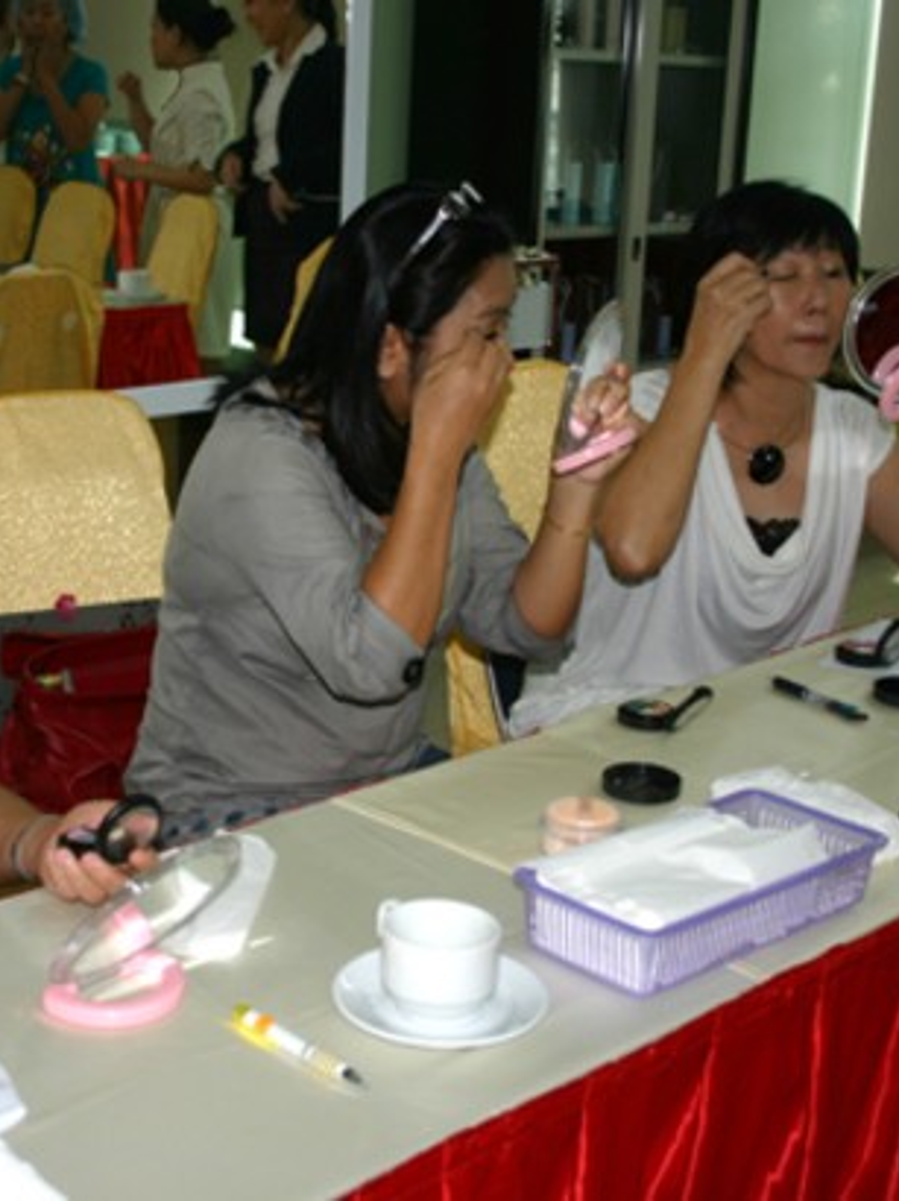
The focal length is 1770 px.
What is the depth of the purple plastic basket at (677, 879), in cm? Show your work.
Endpoints: (540, 953), (882, 835)
Real size: about 25.7 cm
Apparent size = sqrt((882 - 540)^2 + (953 - 835)^2) = 362 px
Distance from the camera = focal length * real size / apparent size = 1770 * 25.7 / 362 = 125.7 cm
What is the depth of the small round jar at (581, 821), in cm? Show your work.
Endpoints: (541, 840), (621, 814)
Real size: about 7.0 cm
Apparent size = sqrt((621 - 541)^2 + (840 - 814)^2) = 84 px
Distance from the camera = focal length * real size / apparent size = 1770 * 7.0 / 84 = 147.5 cm
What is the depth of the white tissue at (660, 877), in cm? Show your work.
Endpoints: (576, 902), (813, 824)
Real size: about 18.3 cm
Apparent size = sqrt((813 - 576)^2 + (902 - 824)^2) = 250 px
Distance from the camera = focal length * real size / apparent size = 1770 * 18.3 / 250 = 129.6 cm
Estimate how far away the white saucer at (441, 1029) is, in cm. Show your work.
Endpoints: (331, 997), (549, 1007)
Real size: about 14.4 cm
Apparent size = sqrt((549 - 331)^2 + (1007 - 997)^2) = 218 px
Distance from the camera = focal length * real size / apparent size = 1770 * 14.4 / 218 = 116.9 cm
